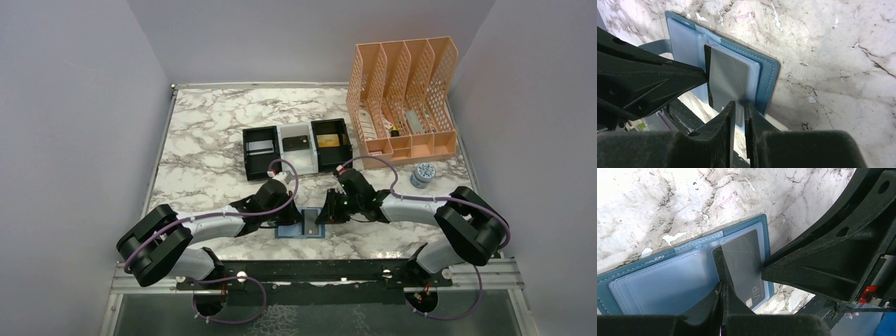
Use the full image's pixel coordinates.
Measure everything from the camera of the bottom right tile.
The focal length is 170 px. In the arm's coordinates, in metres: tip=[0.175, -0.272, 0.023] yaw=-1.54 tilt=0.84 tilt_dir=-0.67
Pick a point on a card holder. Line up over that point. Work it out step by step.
Card holder: pixel (661, 283)
Going straight down, the gripper lands at: (716, 282)
Error right in the picture ≈ -0.048 m
Error up in the picture ≈ 0.009 m
Picture right, in the arm's axes = (cos(yaw), sin(yaw)) = (cos(-1.54), sin(-1.54)) = (0.031, -1.000)
Picture up, in the arm's axes = (-sin(yaw), cos(yaw)) = (1.000, 0.031)
Move = error right × picture right + error up × picture up = -0.048 × (0.031, -1.000) + 0.009 × (1.000, 0.031) = (0.008, 0.048) m
Target = tip + move = (0.175, -0.272) + (0.008, 0.048) = (0.183, -0.224) m
Distance to move = √(0.008² + 0.048²) = 0.049 m
Lined up already (within 0.02 m)? 0.049 ≥ 0.02, so no
